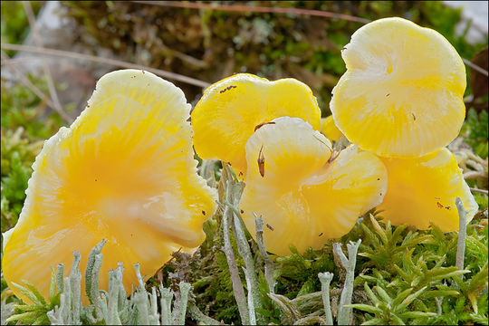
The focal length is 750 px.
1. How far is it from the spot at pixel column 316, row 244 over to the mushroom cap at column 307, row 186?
1.3 cm.
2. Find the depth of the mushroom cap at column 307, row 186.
15.3 cm.
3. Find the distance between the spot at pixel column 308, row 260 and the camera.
15.9 cm.
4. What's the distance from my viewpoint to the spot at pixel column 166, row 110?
15.7 cm.
